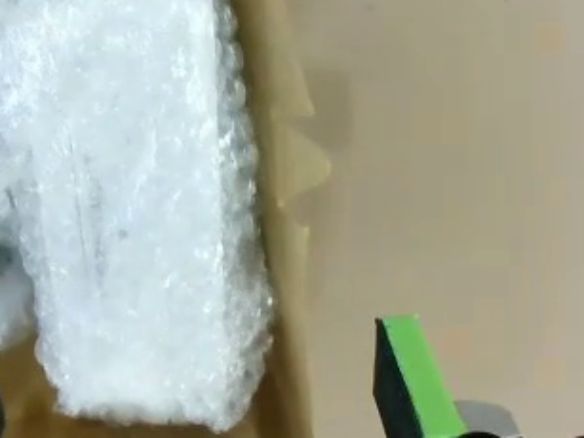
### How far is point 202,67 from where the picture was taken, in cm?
16.1 cm

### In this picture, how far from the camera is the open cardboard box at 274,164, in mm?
183 mm

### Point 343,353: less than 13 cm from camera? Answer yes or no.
No

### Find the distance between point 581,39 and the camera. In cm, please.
26.9 cm

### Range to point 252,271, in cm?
19.0 cm

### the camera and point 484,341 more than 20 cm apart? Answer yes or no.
Yes

